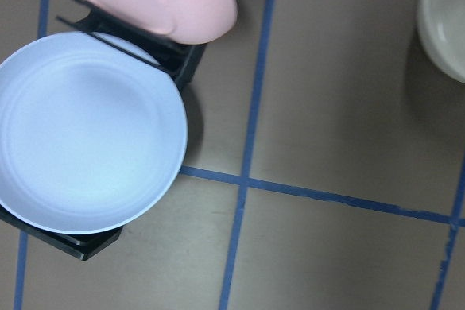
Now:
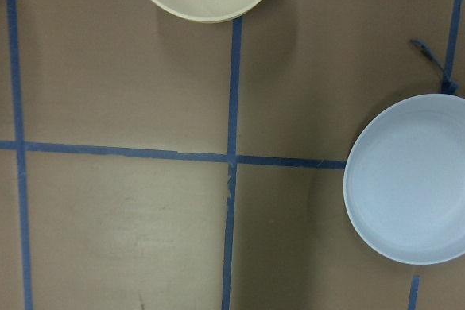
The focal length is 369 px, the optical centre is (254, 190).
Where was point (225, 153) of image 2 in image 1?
[449, 214]
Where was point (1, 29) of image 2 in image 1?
[251, 67]
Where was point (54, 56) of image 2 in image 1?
[297, 99]
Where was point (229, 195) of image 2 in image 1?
[445, 259]
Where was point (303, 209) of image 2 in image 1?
out of view
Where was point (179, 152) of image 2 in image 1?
[402, 207]
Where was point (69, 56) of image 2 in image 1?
[312, 100]
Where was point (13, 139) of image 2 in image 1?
[239, 175]
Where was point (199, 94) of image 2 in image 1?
[434, 152]
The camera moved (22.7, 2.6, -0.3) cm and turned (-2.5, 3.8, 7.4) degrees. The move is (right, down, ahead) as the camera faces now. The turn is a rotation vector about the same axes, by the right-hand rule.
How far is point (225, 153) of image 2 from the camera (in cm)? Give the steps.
In image 1: (449, 214)
Lens distortion: small
Without the rotation = (449, 214) rotated by (2.5, -3.8, -7.4) degrees = (419, 174)
Shift in x = 419 - 225 = 194 px
Pixels from centre = 419 - 254 = 165 px
Depth = (focal length * move right - pixels from centre * move ahead) / shift = (369 * 22.7 - 165 * (-0.3)) / 194 = (8376.3 - (-49.5)) / 194 = 8425.8 / 194 = 43.4 cm
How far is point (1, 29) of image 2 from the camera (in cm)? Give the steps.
In image 1: (251, 67)
Lens distortion: small
Without the rotation = (251, 67) rotated by (2.5, -3.8, -7.4) degrees = (209, 51)
Shift in x = 209 - 1 = 208 px
Pixels from centre = 209 - 254 = -45 px
Depth = (focal length * move right - pixels from centre * move ahead) / shift = (369 * 22.7 - (-45) * (-0.3)) / 208 = (8376.3 - 13.5) / 208 = 8362.8 / 208 = 40.2 cm
